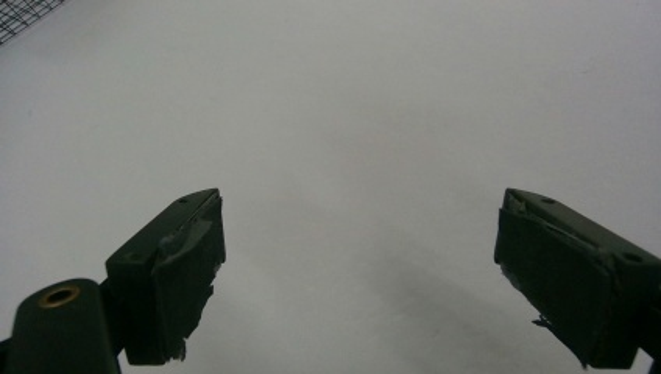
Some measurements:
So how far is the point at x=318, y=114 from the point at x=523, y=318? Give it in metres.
0.141 metres
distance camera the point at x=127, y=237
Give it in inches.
7.0 inches
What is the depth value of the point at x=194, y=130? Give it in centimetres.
20.8 centimetres
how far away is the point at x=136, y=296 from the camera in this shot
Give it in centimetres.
6.3 centimetres
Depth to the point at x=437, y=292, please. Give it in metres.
0.140 metres
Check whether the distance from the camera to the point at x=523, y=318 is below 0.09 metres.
No
